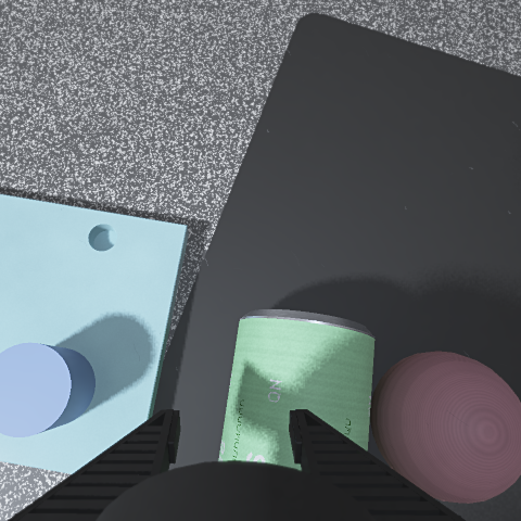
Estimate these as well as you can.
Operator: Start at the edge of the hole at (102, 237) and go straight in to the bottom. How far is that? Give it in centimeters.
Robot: 1.2
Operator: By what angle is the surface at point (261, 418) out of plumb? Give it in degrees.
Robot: 53
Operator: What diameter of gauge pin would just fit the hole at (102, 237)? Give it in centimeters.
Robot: 1.6
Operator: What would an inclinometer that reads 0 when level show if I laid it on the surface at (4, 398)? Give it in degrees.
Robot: 0
